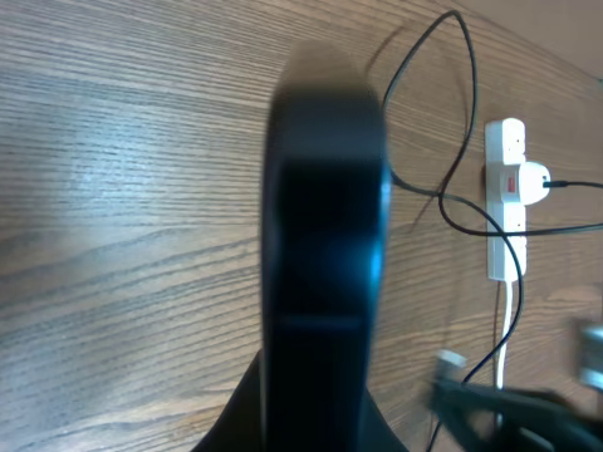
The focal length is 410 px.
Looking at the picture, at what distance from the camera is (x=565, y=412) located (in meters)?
0.255

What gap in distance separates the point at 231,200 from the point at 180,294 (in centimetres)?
7.8

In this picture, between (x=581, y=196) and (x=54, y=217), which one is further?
(x=581, y=196)

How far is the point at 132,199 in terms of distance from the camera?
0.263m

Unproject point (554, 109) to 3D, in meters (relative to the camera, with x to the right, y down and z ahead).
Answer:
(0.398, -0.183, 0.647)

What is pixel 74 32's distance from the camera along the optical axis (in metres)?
0.238

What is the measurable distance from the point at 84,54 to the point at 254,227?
16.1 cm

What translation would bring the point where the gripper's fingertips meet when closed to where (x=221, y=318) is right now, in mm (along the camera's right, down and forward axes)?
(-57, 36, 211)

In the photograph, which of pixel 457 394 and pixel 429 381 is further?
pixel 429 381

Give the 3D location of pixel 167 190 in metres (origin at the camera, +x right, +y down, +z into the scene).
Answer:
(-0.092, -0.024, 0.277)

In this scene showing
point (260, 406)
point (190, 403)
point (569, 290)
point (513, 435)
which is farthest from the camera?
point (569, 290)

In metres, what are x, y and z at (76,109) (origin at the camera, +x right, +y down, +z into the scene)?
(-0.136, -0.070, 0.241)

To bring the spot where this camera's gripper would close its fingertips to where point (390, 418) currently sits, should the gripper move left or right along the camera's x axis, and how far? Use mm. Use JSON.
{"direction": "right", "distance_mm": 20}

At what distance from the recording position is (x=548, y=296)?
2.148 ft

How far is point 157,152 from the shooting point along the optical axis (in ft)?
0.893

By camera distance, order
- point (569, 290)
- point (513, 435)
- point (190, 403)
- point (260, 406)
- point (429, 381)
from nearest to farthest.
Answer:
point (260, 406) → point (513, 435) → point (190, 403) → point (429, 381) → point (569, 290)

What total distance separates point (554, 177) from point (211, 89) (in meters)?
0.592

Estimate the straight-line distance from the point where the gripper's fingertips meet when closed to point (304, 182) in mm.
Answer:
63

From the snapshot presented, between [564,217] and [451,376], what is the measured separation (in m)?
0.371

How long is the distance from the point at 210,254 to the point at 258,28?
17.9 cm

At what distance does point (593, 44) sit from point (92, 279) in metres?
0.718

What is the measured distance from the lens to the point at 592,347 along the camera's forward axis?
0.250 metres

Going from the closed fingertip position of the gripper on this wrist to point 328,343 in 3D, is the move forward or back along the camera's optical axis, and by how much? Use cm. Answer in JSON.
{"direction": "back", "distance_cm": 4.4}

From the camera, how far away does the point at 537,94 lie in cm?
60.7

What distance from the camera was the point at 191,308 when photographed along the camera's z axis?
0.291 meters

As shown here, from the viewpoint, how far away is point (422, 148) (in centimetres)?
44.6

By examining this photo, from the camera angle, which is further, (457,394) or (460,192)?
(460,192)
